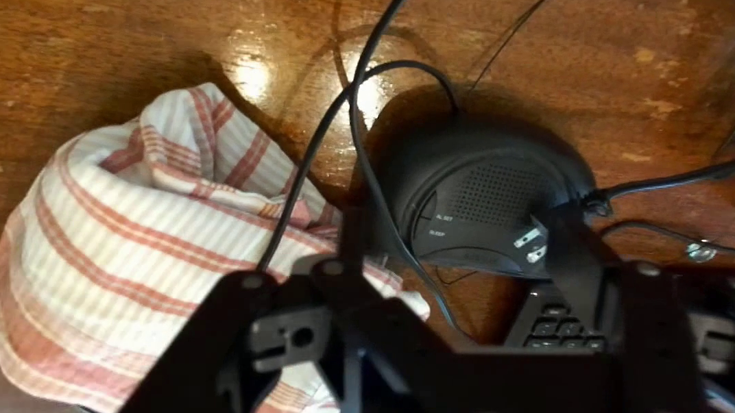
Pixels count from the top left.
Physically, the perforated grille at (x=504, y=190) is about 58 mm in length.
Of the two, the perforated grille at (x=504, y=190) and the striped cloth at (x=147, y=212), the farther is the perforated grille.
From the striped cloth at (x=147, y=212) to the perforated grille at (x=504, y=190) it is 178 mm.
